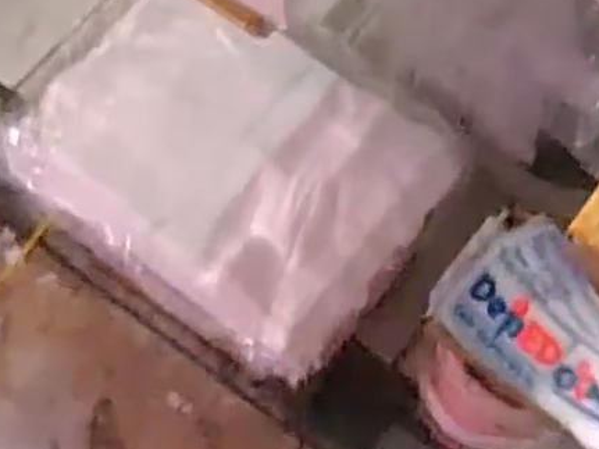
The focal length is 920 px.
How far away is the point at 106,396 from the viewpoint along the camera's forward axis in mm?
1522

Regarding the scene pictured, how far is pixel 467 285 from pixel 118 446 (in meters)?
0.746

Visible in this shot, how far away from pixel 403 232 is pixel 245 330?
8.33 inches

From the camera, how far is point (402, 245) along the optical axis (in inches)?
41.41

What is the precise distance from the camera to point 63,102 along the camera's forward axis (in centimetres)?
111.8

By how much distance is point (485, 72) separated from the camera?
52.50 inches

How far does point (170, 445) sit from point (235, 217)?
583mm

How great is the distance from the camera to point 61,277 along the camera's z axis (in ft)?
5.159

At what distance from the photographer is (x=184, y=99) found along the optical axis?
1.104m

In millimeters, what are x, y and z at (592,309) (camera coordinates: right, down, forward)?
(330, 96, 1022)

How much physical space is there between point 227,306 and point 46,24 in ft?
2.939

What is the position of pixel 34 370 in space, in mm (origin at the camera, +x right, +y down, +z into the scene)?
(-437, 242, 1532)

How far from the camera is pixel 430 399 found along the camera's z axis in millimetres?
1255

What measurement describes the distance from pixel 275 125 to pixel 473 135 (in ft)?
1.230

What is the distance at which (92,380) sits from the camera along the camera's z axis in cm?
152.4

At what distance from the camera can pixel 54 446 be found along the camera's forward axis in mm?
1502

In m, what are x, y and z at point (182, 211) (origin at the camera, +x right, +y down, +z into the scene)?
(-0.136, -0.014, 1.082)
